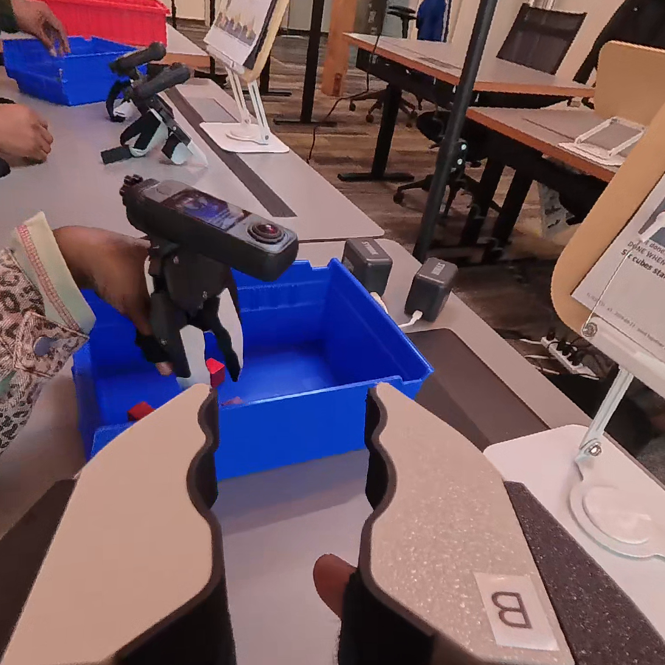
[request] How far does pixel (x=258, y=6) lie from the point of view of this shot?
[reply] 108.7 centimeters.
[request] Is pixel (x=471, y=359) nearer the camera than pixel (x=107, y=468) is? (yes/no)
[reply] No.
[request] How far does the camera sit from pixel (x=565, y=422)?
[reply] 57.4 centimeters.
